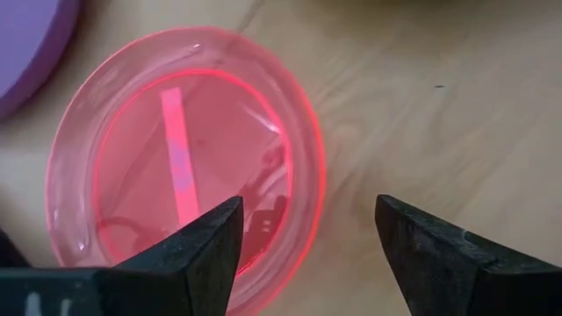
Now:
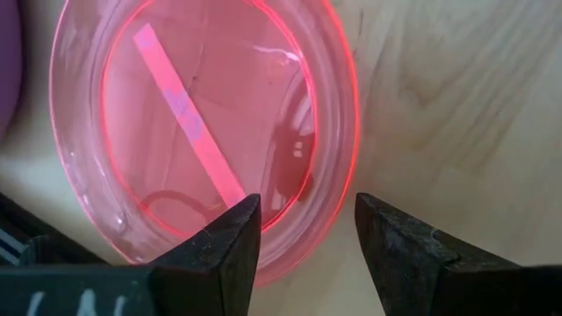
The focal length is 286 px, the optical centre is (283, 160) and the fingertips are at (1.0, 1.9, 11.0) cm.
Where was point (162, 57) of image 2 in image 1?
[179, 116]
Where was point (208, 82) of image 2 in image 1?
[210, 150]
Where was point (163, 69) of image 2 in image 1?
[176, 125]
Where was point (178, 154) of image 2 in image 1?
[159, 196]
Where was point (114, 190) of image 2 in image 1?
[87, 215]
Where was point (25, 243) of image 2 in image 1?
out of view
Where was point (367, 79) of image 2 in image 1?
[331, 193]
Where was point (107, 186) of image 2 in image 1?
[82, 211]
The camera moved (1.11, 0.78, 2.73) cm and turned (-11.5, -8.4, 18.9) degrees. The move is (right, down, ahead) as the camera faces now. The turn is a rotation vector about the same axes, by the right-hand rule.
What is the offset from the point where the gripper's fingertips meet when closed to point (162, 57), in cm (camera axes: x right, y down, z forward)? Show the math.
Same point in image 1: (179, 116)
Lens distortion: small
With the camera's turn undone = (179, 116) rotated by (11.5, 8.4, -18.9) degrees = (203, 89)
Shift in x = 203 - 162 = 41 px
Pixels from centre = 203 - 283 = -80 px
Depth = (focal length * move right - pixels from centre * move ahead) / shift = (286 * 1.11 - (-80) * 2.73) / 41 = (317.46 - (-218.4)) / 41 = 535.86 / 41 = 13.1 cm
Right of the camera = (x - centre x) * depth / focal length = (162 - 283) * 13.1 / 286 = -5.5 cm
Down from the camera = (y - centre y) * depth / focal length = (57 - 160) * 13.1 / 286 = -4.7 cm
Offset = (right, down, depth) - fingertips = (-5.5, -4.7, 13.1) - (1.0, 1.9, 11.0) = (-6.5, -6.6, 2.1) cm
Between the fingers? no
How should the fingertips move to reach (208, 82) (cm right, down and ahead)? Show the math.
Same point in image 1: (210, 150)
Lens distortion: small
With the camera's turn undone = (210, 150) rotated by (11.5, 8.4, -18.9) degrees = (243, 111)
Shift in x = 243 - 208 = 35 px
Pixels from centre = 243 - 283 = -40 px
Depth = (focal length * move right - pixels from centre * move ahead) / shift = (286 * 1.11 - (-40) * 2.73) / 35 = (317.46 - (-109.2)) / 35 = 426.66 / 35 = 12.2 cm
Right of the camera = (x - centre x) * depth / focal length = (208 - 283) * 12.2 / 286 = -3.2 cm
Down from the camera = (y - centre y) * depth / focal length = (82 - 160) * 12.2 / 286 = -3.3 cm
Offset = (right, down, depth) - fingertips = (-3.2, -3.3, 12.2) - (1.0, 1.9, 11.0) = (-4.2, -5.2, 1.2) cm
Between the fingers? no
